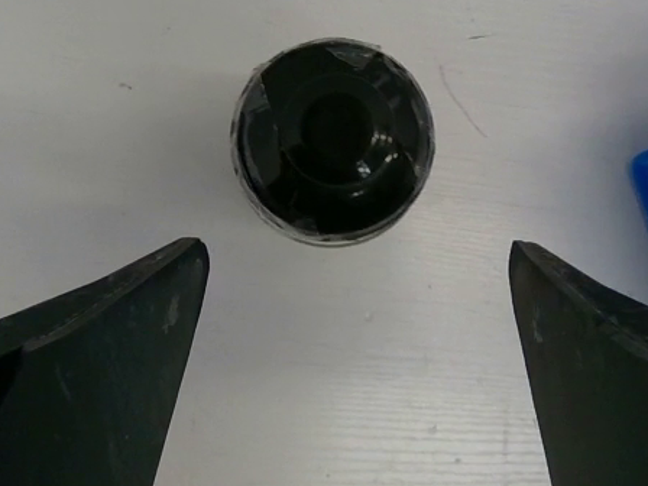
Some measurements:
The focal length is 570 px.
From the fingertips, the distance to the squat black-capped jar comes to 0.033 m.
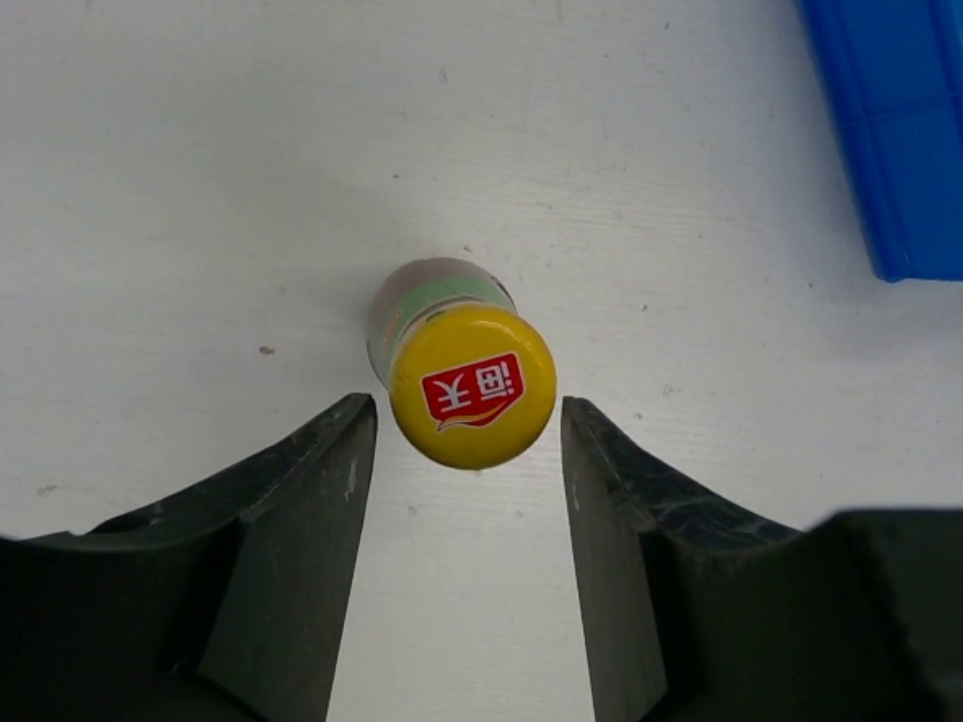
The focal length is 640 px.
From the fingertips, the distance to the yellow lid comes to 0.028 m.
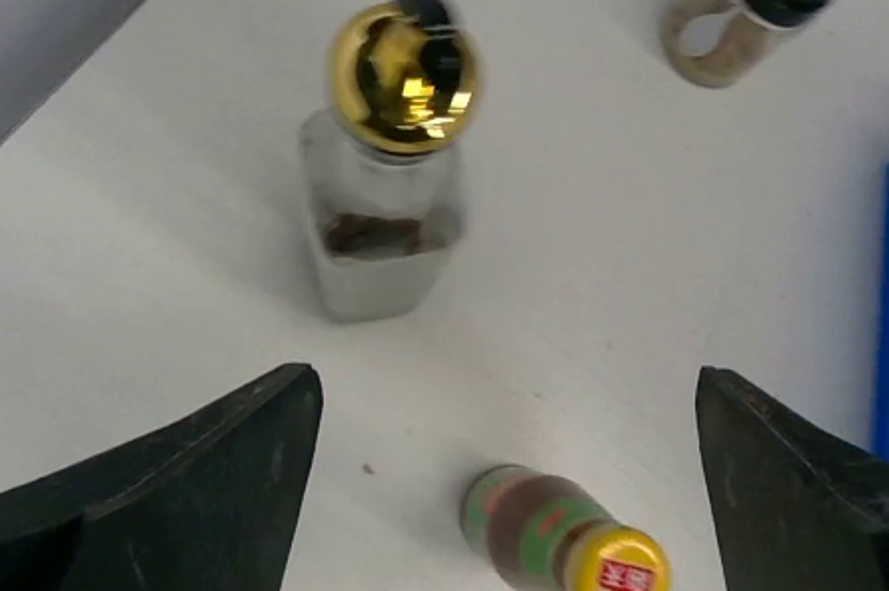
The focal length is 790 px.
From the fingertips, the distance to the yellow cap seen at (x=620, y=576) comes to 0.129 m.
